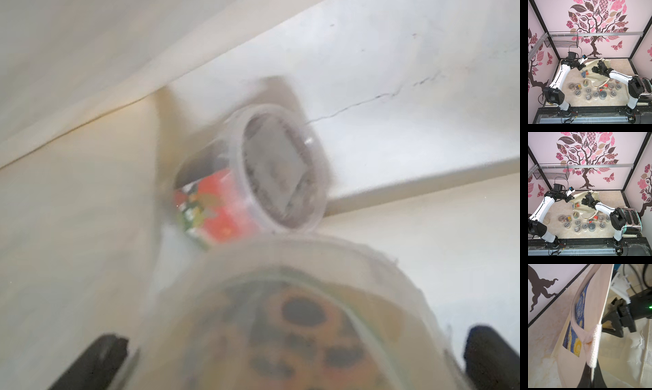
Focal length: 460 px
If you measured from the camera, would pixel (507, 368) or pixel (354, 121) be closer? pixel (507, 368)
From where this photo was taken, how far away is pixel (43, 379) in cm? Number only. 22.6
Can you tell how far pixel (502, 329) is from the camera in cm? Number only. 21.4
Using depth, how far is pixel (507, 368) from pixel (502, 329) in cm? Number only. 14.9
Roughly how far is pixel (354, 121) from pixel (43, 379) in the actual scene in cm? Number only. 18.1
